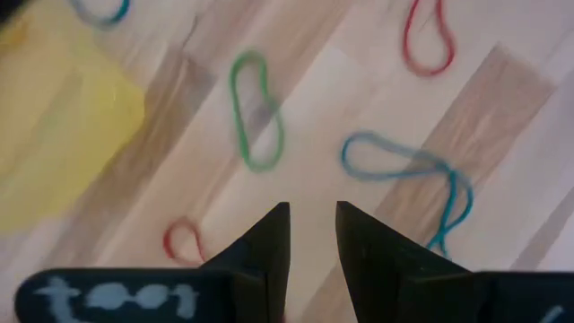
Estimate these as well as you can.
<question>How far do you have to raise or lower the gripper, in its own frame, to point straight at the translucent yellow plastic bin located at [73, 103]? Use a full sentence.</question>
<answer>The TCP, moving up or down in the end effector's frame to center on the translucent yellow plastic bin located at [73, 103], needs to go 2.8 centimeters up.</answer>
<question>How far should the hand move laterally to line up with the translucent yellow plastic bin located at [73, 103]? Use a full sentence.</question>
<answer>The horizontal offset in the image from the tool tip to the translucent yellow plastic bin located at [73, 103] is 15.4 centimeters to the left.</answer>
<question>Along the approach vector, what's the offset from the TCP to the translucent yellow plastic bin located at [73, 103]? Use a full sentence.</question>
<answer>Moving straight along its axis, the tool tip reaches the level of the translucent yellow plastic bin located at [73, 103] after 9.7 centimeters.</answer>
